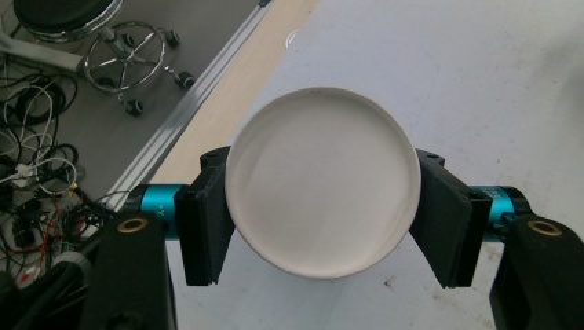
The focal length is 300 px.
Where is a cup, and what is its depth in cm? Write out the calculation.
Location: (321, 182)
Endpoints: (225, 182), (419, 182)
Apparent size = 419 - 225 = 194 px
Real size ≈ 5.8 cm
Depth = focal length * real size / apparent size = 300 * 5.8 / 194 = 9.0 cm
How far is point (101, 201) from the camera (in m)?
1.086
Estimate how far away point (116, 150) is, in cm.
116.6
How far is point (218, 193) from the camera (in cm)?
8.5
